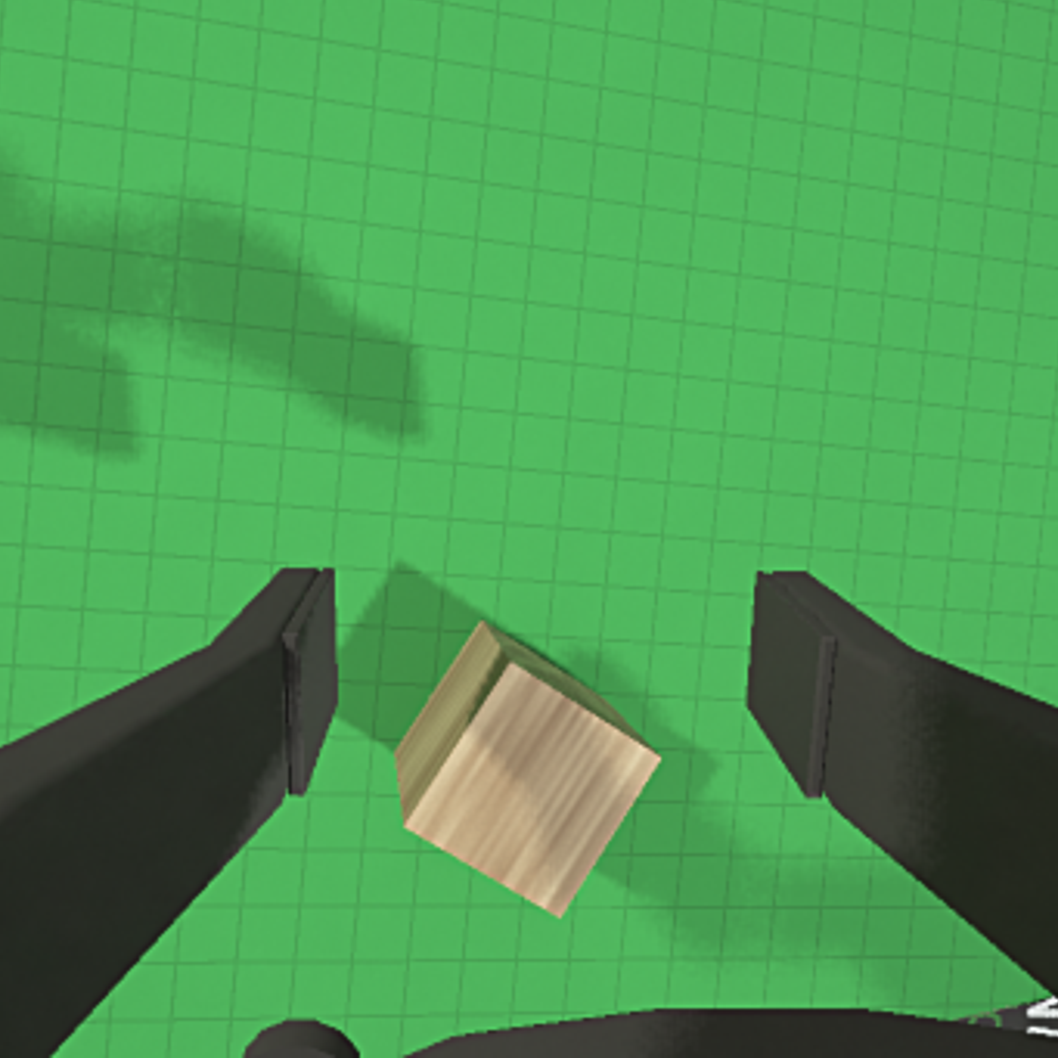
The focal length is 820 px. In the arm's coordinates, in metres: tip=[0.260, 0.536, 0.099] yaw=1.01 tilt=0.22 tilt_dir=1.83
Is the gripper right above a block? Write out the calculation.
Block: pixel (519, 771)
Where the gripper would land: (464, 553)
Offset right in the picture ~ 0.007 m
Offset up in the picture ~ -0.042 m
Picture right, in the arm's axes = (cos(yaw), sin(yaw)) = (cos(1.01), sin(1.01)) = (0.532, 0.847)
Picture up, in the arm's axes = (-sin(yaw), cos(yaw)) = (-0.847, 0.532)
Move = offset right * picture right + offset up * picture up = 0.007 * (0.532, 0.847) + (-0.042) * (-0.847, 0.532) = (0.039, -0.016) m
Goal = tip + move = (0.260, 0.536) + (0.039, -0.016) = (0.299, 0.520) m
Distance to move = sqrt(0.039**2 + (-0.016)**2) = 0.042 m
Lined up (within 0.02 m)? 0.042 >= 0.02, so no
